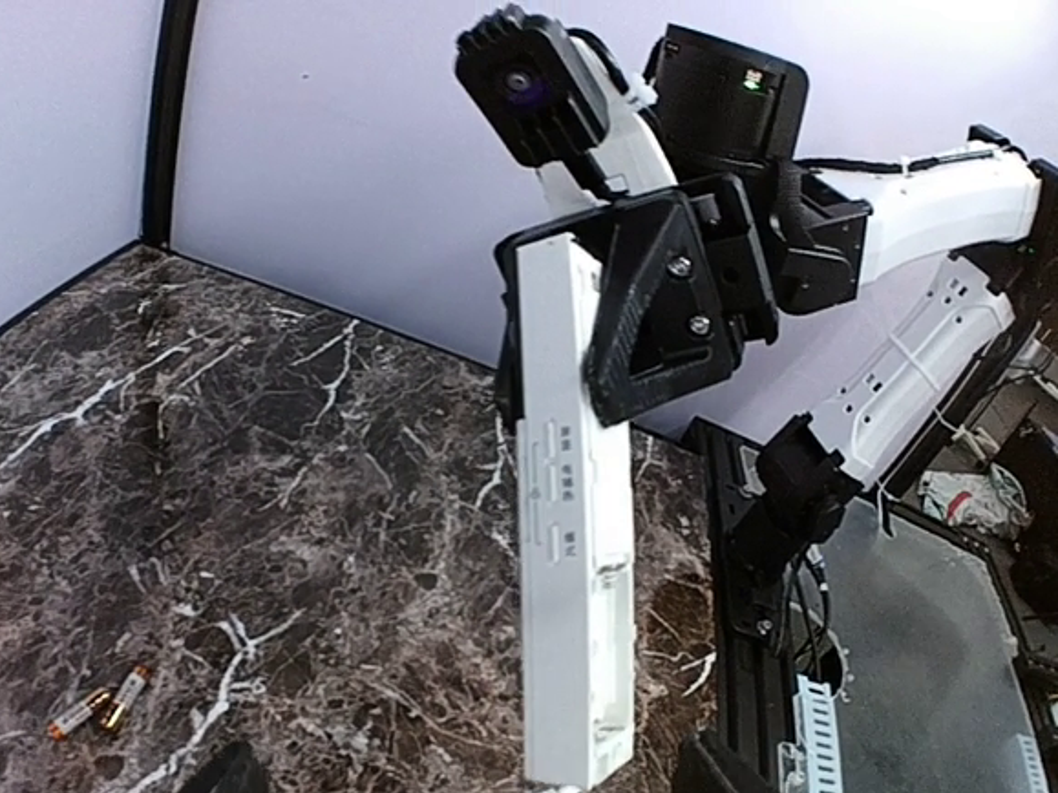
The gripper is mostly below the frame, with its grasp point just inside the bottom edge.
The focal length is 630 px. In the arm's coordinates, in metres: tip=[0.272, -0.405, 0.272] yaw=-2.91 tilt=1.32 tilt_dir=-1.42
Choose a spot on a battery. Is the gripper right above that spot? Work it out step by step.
Battery: at (77, 713)
Where the gripper would land: below the picture
Offset right in the picture ~ -0.153 m
Offset up in the picture ~ 0.087 m
Picture right, in the arm's axes = (cos(yaw), sin(yaw)) = (cos(-2.91), sin(-2.91)) = (-0.973, -0.230)
Picture up, in the arm's axes = (-sin(yaw), cos(yaw)) = (0.230, -0.973)
Move = offset right * picture right + offset up * picture up = -0.153 * (-0.973, -0.230) + 0.087 * (0.230, -0.973) = (0.169, -0.049) m
Target = tip + move = (0.272, -0.405) + (0.169, -0.049) = (0.441, -0.454) m
Distance to move = sqrt(0.169**2 + (-0.049)**2) = 0.176 m
Lined up (within 0.02 m)? 0.176 >= 0.02, so no
